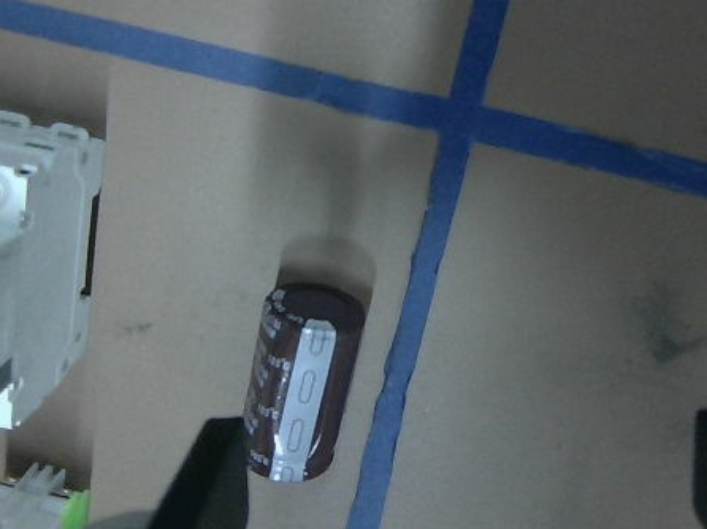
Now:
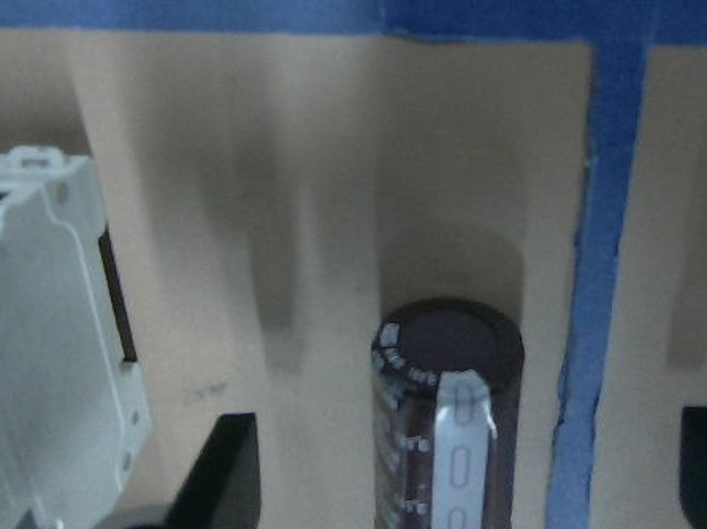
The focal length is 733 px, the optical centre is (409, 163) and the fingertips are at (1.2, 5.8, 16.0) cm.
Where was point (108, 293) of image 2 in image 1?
[88, 237]
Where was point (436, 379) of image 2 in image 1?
[303, 321]
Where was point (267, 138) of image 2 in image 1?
[223, 153]
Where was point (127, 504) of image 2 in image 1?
[50, 409]
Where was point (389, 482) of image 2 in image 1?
[256, 395]
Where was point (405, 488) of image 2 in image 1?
[266, 398]
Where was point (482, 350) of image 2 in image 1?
[337, 312]
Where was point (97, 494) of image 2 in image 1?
[45, 374]
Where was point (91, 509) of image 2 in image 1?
[40, 381]
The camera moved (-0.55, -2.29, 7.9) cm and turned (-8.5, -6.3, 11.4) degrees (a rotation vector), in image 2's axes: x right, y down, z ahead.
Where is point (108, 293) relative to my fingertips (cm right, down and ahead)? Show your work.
Match in image 1: (88, 237)
Lens distortion: small
With the camera's turn undone = (88, 237) rotated by (8.5, 6.3, -11.4) degrees = (191, 179)
Shift in y = 179 - 293 = -114 px
Pixels from centre = 179 - 163 = 16 px
Depth = (focal length * move down - pixels from centre * move ahead) / shift = (733 * (-2.29) - 16 * 7.9) / (-114) = (-1678.57 - 126.4) / (-114) = -1804.97 / (-114) = 15.8 cm
Right of the camera = (x - centre x) * depth / focal length = (108 - 409) * 15.8 / 733 = -6.5 cm
Down from the camera = (y - centre y) * depth / focal length = (293 - 163) * 15.8 / 733 = 2.8 cm
From the fingertips = (right, down, depth) - fingertips = (-6.5, 2.8, 15.8) - (1.2, 5.8, 16.0) = (-7.7, -3.0, -0.2) cm
Would closing now pinch that exact spot? no
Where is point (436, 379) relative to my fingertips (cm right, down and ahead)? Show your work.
Match in image 1: (303, 321)
Lens distortion: small
With the camera's turn undone = (303, 321) rotated by (8.5, 6.3, -11.4) degrees = (407, 219)
Shift in y = 219 - 379 = -160 px
Pixels from centre = 219 - 163 = 56 px
Depth = (focal length * move down - pixels from centre * move ahead) / shift = (733 * (-2.29) - 56 * 7.9) / (-160) = (-1678.57 - 442.4) / (-160) = -2120.97 / (-160) = 13.3 cm
Right of the camera = (x - centre x) * depth / focal length = (436 - 409) * 13.3 / 733 = 0.5 cm
Down from the camera = (y - centre y) * depth / focal length = (379 - 163) * 13.3 / 733 = 3.9 cm
From the fingertips = (right, down, depth) - fingertips = (0.5, 3.9, 13.3) - (1.2, 5.8, 16.0) = (-0.7, -1.9, -2.7) cm
Would closing now pinch that exact spot? no
